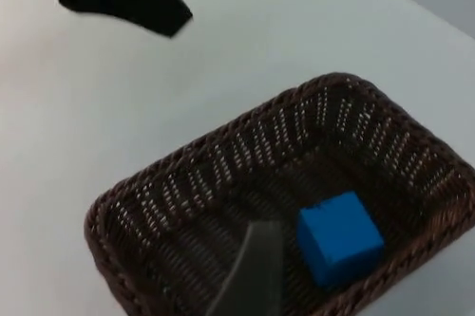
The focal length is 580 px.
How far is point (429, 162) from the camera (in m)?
0.514
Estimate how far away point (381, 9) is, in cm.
75.0
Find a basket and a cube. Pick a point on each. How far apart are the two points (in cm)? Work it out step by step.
Basket: at (138, 192), depth ≈ 47.9 cm
Cube: at (339, 235), depth ≈ 45.1 cm
Gap in the image plane ≈ 16.5 cm
Depth gap = 47.9 - 45.1 = 2.8 cm
Straight-line distance = √(gap in the image plane² + depth gap²) = √(16.5² + 2.8²) = 16.7 cm
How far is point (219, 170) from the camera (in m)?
0.522
